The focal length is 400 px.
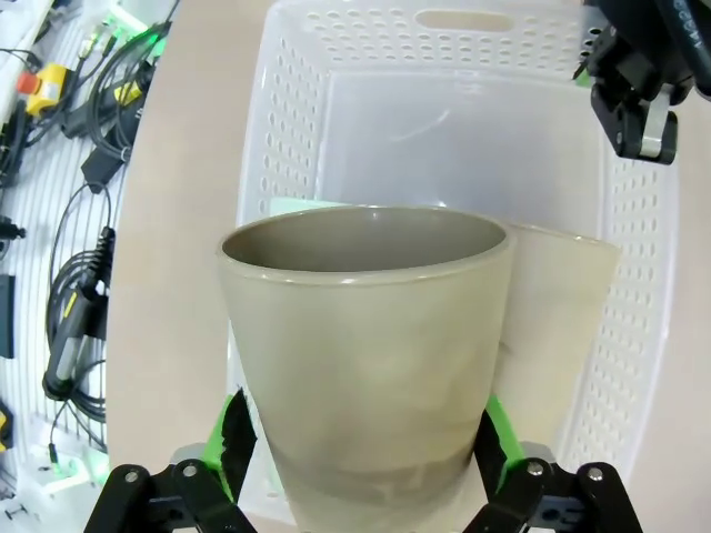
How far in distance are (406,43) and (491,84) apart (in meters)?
0.075

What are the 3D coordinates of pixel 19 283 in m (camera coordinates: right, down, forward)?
(-0.586, 0.003, 0.522)

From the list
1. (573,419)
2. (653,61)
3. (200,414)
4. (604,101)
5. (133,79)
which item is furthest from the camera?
(133,79)

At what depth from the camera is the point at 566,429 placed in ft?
0.754

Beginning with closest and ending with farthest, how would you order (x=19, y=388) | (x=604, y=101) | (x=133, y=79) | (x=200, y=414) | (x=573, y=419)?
(x=604, y=101), (x=573, y=419), (x=200, y=414), (x=133, y=79), (x=19, y=388)

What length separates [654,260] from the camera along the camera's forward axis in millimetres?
155

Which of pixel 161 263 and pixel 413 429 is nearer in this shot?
pixel 413 429

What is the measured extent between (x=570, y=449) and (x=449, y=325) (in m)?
0.213

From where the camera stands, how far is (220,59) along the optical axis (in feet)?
0.962

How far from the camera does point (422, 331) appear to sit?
0.085 m

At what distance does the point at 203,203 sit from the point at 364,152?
0.127m

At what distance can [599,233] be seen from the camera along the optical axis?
23.1cm

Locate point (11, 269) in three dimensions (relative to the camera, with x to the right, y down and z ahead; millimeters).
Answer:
(-618, -23, 528)

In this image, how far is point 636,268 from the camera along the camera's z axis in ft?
0.579

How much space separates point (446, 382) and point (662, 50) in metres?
0.122

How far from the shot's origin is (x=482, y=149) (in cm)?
24.9

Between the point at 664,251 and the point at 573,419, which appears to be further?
the point at 573,419

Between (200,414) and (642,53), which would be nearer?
(642,53)

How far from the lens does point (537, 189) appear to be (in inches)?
9.50

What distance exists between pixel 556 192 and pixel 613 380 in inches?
4.92

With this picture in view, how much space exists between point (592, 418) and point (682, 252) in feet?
0.436

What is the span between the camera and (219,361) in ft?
0.912

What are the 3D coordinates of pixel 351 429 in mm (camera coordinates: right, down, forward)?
(-1, 37, 96)
